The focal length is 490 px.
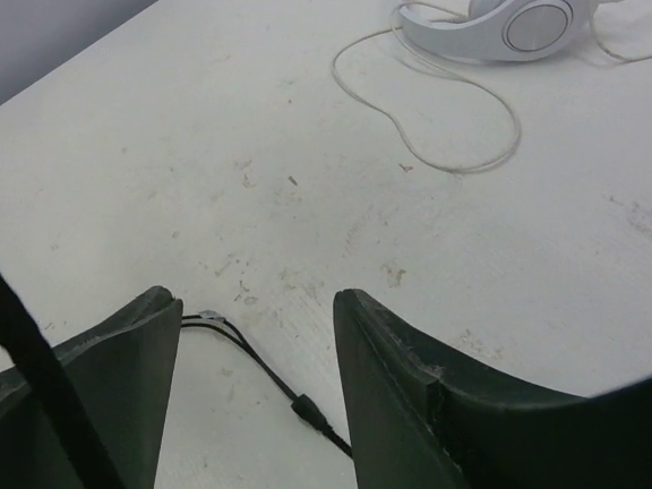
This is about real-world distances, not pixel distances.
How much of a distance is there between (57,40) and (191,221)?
0.40 metres

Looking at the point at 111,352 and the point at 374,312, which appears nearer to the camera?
the point at 111,352

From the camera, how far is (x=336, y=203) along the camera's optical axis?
1.297 ft

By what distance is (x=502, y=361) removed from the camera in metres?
0.31

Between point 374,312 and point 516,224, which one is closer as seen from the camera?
point 374,312

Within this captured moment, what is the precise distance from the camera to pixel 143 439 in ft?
0.35

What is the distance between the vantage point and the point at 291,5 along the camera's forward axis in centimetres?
55.2

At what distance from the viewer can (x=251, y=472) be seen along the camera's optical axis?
0.30 metres

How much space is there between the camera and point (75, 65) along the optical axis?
23.31 inches

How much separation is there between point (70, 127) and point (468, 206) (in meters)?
0.43

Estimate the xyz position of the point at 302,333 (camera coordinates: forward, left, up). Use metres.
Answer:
(0.343, 0.017, -0.062)

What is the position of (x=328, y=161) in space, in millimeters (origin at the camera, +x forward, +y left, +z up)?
(420, -1, 71)

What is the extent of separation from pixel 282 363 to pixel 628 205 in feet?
0.83

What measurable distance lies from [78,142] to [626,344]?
51.4 centimetres

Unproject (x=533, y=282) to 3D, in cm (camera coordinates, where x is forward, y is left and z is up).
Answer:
(33.3, -13.2, -2.4)

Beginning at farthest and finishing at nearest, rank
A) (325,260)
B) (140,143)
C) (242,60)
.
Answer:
(242,60), (140,143), (325,260)

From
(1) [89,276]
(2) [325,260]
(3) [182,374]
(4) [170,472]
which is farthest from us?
(1) [89,276]

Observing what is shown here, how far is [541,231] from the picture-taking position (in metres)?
0.35

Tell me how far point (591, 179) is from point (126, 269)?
1.187ft

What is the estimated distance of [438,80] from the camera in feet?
1.45

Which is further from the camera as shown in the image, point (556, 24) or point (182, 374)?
point (556, 24)

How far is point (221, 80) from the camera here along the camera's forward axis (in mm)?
507

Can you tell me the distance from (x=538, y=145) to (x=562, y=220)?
0.222 ft
